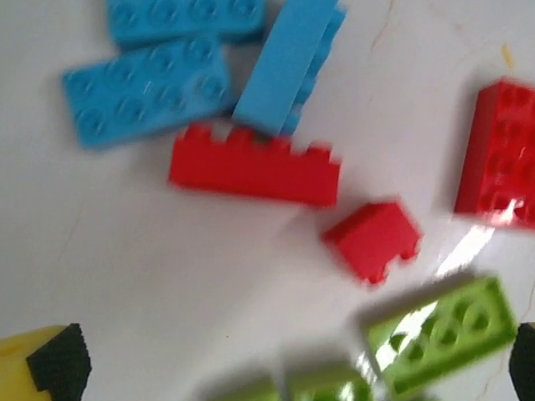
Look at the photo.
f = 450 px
- In this shot from the gripper camera, is the long red brick at [255, 167] misaligned by more than 0.027 m from the direction the gripper points? Answer yes or no.
- no
- Measured from the camera's view, what's the offset of the tilted blue brick at [288, 56] from the long red brick at [255, 167] in left/right, up/down and forward/back?
- 0.012 m to the right; 0.043 m up; 0.005 m forward
